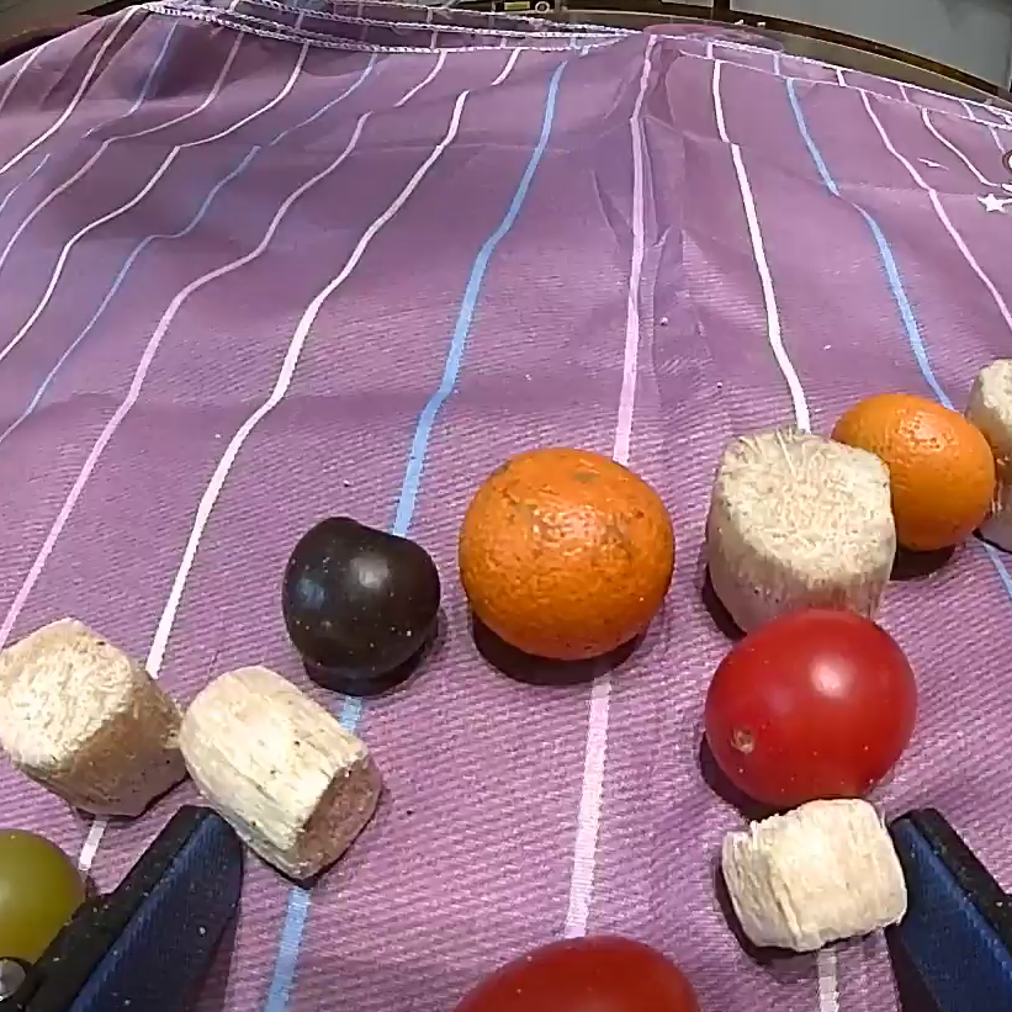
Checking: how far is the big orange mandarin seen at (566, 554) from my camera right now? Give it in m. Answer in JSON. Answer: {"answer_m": 0.114}
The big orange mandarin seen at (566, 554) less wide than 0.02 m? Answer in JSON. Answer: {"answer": false}
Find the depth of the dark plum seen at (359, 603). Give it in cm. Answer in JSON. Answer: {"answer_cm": 11.9}
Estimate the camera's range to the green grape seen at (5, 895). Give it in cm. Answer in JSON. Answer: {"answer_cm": 8.7}
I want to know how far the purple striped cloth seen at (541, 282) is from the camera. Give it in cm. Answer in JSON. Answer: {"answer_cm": 20.1}
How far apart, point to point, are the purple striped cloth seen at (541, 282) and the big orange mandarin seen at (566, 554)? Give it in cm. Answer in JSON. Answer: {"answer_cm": 12.0}
